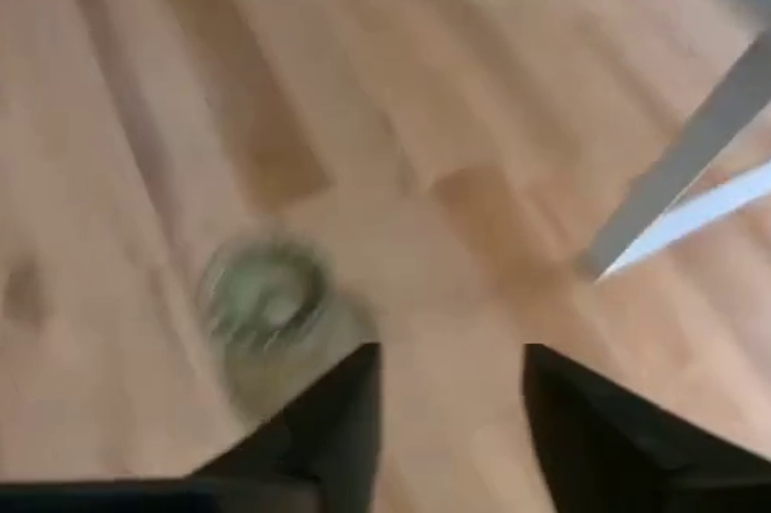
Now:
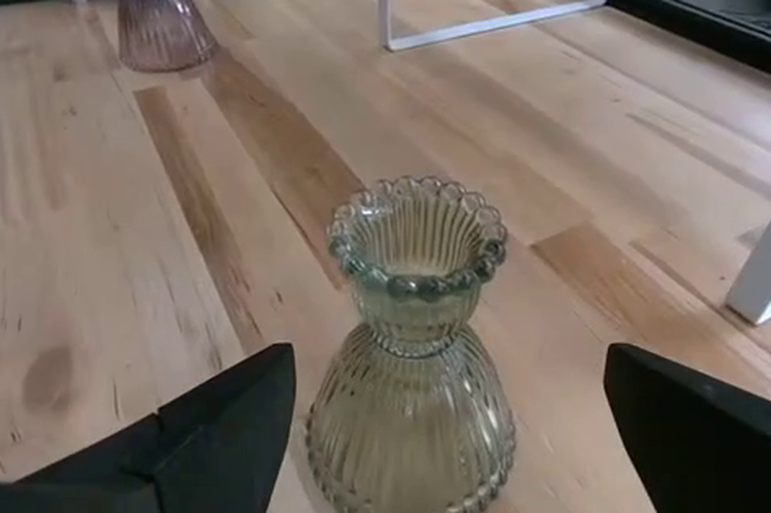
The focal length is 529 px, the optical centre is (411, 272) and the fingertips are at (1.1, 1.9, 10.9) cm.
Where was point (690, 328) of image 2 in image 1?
[547, 274]
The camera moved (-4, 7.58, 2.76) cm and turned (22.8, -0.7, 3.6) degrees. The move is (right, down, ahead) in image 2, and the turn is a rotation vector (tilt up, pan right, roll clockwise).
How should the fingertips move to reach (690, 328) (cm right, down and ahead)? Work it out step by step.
Same point in image 1: (547, 274)
Lens distortion: small
Without the rotation = (547, 274) rotated by (-22.8, 0.7, -3.6) degrees = (573, 487)
Disparity in y = 487 - 328 = 159 px
Pixels from centre = 487 - 272 = 215 px
Depth = (focal length * move down - pixels from centre * move ahead) / disparity = (529 * 7.58 - 215 * 2.76) / 159 = (4009.82 - 593.4) / 159 = 3416.42 / 159 = 21.5 cm
Right of the camera = (x - centre x) * depth / focal length = (690 - 411) * 21.5 / 529 = 11.3 cm
Down from the camera = (y - centre y) * depth / focal length = (328 - 272) * 21.5 / 529 = 2.3 cm
From the fingertips = (right, down, depth) - fingertips = (11.3, 2.3, 21.5) - (1.1, 1.9, 10.9) = (10.2, 0.4, 10.6) cm
Would the fingertips close on that exact spot? no
